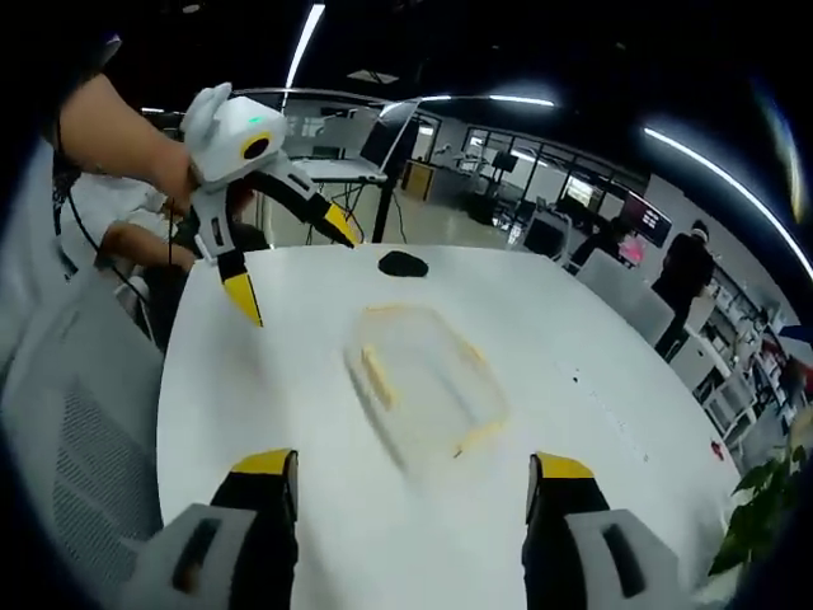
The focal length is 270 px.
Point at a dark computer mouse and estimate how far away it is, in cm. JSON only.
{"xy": [396, 263], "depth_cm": 52.0}
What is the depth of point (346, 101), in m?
4.054
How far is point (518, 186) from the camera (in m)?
4.518
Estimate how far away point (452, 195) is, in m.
4.660
